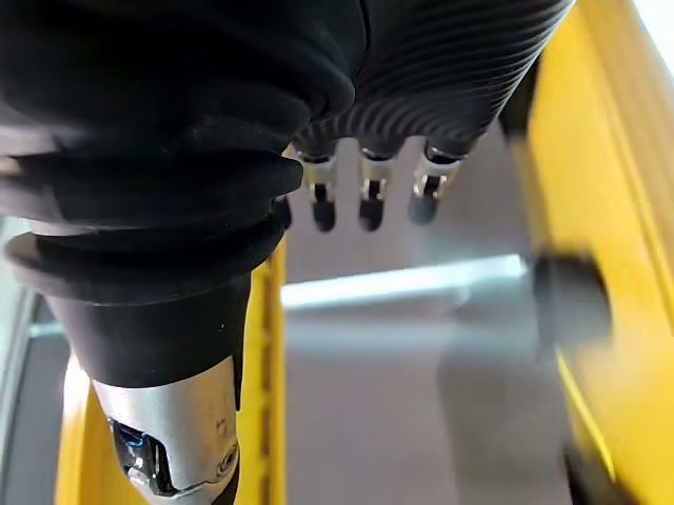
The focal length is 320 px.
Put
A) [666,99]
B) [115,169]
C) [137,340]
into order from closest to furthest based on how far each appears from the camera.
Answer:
1. [115,169]
2. [137,340]
3. [666,99]

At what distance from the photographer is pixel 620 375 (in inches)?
9.28

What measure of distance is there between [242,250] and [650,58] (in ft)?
0.467

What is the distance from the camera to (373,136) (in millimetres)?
111

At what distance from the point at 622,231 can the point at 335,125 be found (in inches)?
4.72

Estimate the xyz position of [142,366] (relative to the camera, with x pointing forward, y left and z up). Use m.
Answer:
(0.073, 0.044, -0.023)

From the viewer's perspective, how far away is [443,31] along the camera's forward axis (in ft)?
0.208

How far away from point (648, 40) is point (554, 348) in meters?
0.219

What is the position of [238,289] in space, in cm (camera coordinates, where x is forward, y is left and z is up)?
(7.9, 2.3, -0.6)

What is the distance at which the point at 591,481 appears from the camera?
0.597ft

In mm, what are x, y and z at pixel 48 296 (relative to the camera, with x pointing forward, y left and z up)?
(65, 58, -6)

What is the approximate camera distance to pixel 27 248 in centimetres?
5.9

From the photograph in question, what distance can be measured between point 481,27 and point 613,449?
0.859 feet

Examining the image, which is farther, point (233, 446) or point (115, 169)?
point (233, 446)

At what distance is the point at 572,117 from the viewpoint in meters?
0.156

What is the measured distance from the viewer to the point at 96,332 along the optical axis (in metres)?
0.070

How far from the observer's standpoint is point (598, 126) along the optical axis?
0.392 ft

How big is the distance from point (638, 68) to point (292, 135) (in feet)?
0.396

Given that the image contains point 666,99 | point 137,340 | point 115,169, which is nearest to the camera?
point 115,169

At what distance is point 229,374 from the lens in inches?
3.41

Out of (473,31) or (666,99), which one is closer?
(473,31)

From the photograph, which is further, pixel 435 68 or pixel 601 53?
pixel 601 53

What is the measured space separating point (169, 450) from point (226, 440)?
1.5 centimetres
